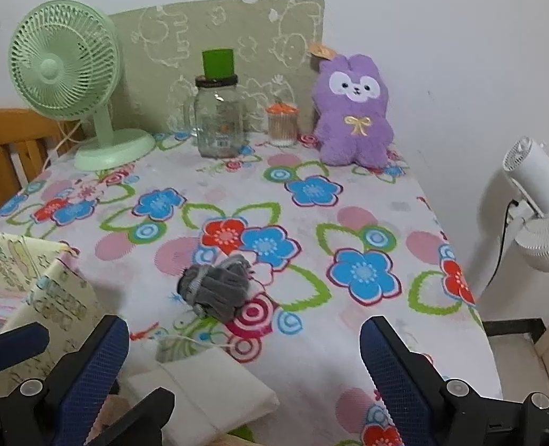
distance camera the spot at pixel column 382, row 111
21.0 inches
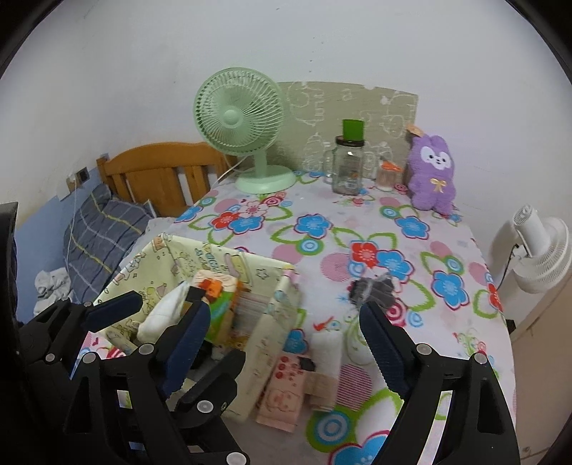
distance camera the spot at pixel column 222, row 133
17.1 inches
